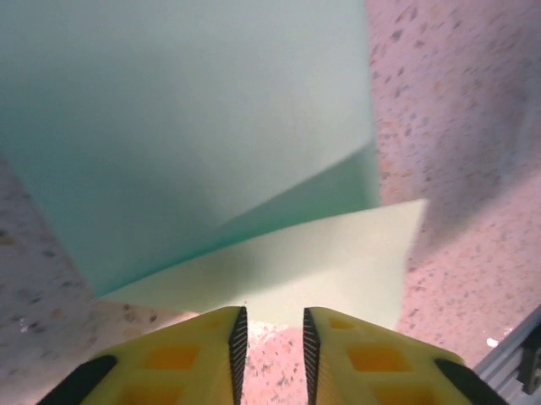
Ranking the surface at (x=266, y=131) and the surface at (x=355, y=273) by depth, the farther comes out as the surface at (x=355, y=273).
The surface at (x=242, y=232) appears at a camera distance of 10.1 cm.
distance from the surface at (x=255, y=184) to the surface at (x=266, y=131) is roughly 1.6 cm
